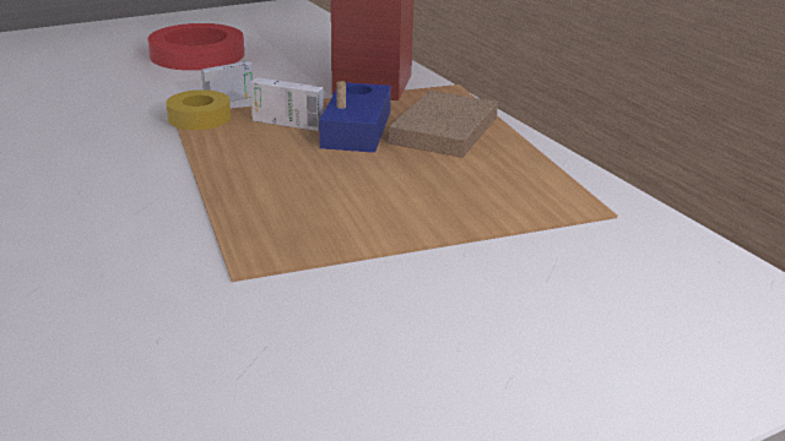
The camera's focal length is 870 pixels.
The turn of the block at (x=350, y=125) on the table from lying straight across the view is 82 degrees.
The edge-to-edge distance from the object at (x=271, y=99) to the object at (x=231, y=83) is 6.1 cm.
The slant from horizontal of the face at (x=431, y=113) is 0 degrees.
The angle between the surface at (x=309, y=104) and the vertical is 0 degrees.
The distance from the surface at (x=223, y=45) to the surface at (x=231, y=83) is 12.3 cm.
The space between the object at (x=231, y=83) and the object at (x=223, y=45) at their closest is 10.1 cm.
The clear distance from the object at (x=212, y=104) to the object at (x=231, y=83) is 0.8 cm.
